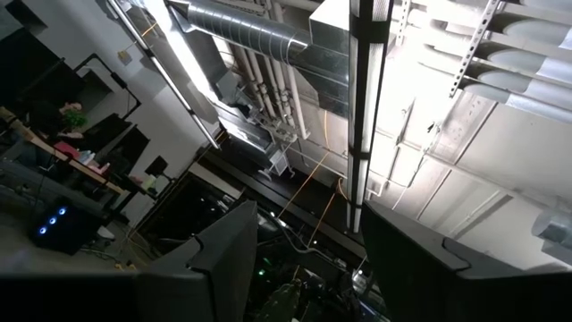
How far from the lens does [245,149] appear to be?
5500 millimetres

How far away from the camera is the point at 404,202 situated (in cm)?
328.3

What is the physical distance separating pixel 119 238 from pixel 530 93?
5.682 meters

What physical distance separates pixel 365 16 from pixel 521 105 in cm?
88.4

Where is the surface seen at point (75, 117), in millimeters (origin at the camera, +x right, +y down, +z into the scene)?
(-2329, -509, 3146)

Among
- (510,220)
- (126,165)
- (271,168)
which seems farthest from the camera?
(271,168)

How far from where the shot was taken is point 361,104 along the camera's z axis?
186.1 cm

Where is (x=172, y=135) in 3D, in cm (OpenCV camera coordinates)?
(-208.8, -51.4, 521.5)

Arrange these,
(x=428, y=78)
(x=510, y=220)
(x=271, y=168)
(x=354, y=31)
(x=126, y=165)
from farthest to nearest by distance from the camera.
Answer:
(x=271, y=168) > (x=126, y=165) > (x=510, y=220) > (x=428, y=78) > (x=354, y=31)

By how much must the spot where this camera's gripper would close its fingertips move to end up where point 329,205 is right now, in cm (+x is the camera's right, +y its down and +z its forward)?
(65.3, 63.8, 451.7)

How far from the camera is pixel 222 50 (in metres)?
3.964

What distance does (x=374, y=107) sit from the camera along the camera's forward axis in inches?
74.37

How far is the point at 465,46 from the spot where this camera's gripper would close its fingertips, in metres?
1.690

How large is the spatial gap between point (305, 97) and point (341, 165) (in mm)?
1165

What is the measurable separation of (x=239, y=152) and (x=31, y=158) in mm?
3210

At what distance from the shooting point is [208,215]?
17.638 ft

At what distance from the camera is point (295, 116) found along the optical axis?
397.3cm

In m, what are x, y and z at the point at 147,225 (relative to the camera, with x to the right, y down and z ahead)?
(-2.755, 1.210, 5.642)

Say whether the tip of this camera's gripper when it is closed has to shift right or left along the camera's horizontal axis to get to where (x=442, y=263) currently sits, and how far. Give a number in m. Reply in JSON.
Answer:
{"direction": "right", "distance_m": 0.023}

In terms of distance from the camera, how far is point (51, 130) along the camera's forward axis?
3.080m

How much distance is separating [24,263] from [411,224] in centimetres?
359.7

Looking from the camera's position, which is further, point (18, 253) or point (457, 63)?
point (18, 253)

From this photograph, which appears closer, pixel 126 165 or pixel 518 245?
pixel 518 245

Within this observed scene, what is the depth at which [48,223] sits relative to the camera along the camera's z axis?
10.090 feet

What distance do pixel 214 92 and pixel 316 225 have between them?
2.539m

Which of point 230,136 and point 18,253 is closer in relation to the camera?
point 18,253

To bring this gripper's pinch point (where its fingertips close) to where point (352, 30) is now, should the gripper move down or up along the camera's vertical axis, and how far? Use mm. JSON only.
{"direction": "up", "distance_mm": 706}
